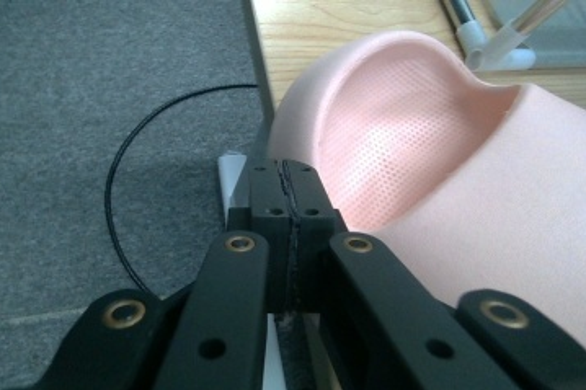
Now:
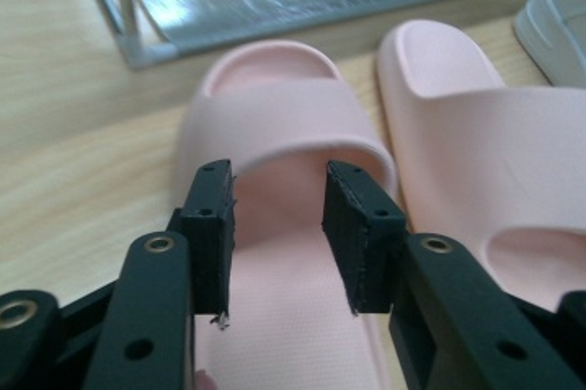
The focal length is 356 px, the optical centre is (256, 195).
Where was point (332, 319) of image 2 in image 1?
out of view
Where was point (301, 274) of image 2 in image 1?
out of view
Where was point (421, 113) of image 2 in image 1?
out of view
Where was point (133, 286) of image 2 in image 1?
on the gripper
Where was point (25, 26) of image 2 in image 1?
out of view
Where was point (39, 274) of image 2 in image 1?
hidden
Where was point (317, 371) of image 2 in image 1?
out of view
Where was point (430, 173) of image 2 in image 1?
out of view
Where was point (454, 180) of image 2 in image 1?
out of view
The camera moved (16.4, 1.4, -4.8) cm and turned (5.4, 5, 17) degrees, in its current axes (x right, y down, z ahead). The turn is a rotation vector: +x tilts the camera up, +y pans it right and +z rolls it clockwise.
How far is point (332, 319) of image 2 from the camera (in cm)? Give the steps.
Match in image 1: out of view, so can't triangulate
Depth by eye ≈ 18.4 cm
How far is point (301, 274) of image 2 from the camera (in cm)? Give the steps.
Match in image 1: out of view, so can't triangulate
Depth by eye ≈ 19.4 cm
